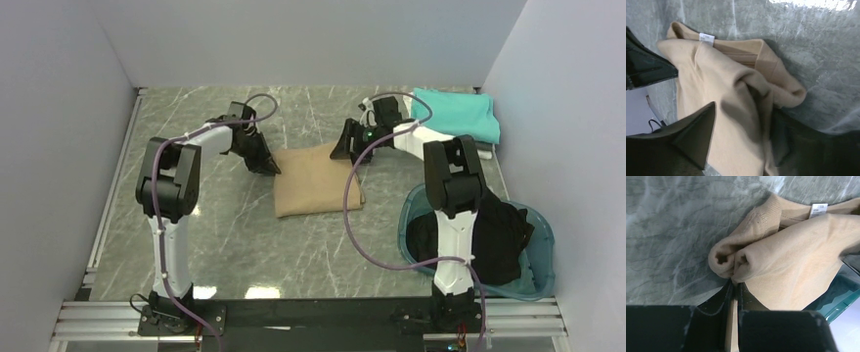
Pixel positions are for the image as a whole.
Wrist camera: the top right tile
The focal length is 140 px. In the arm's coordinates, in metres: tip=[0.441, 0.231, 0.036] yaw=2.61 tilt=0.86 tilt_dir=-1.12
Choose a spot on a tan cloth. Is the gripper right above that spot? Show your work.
Tan cloth: pixel (735, 110)
Going straight down, the gripper lands at: (741, 105)
Gap right in the picture ≈ 0.009 m, after correcting for the viewing angle (in raw pixels, the point is left of the landing spot)
Gap up in the picture ≈ 0.005 m, after correcting for the viewing angle (in raw pixels, the point is below the landing spot)
Picture right, in the arm's axes = (cos(yaw), sin(yaw)) = (cos(2.61), sin(2.61)) = (-0.862, 0.507)
Picture up, in the arm's axes = (-sin(yaw), cos(yaw)) = (-0.507, -0.862)
Move = gap right * picture right + gap up * picture up = 0.009 * (-0.862, 0.507) + 0.005 * (-0.507, -0.862) = (-0.010, 0.000) m
New position = tip + move = (0.441, 0.231) + (-0.010, 0.000) = (0.431, 0.231) m
Distance to move = sqrt((-0.010)^2 + 0.000^2) = 0.010 m
Lined up (within 0.02 m)? 0.010 < 0.02, so yes
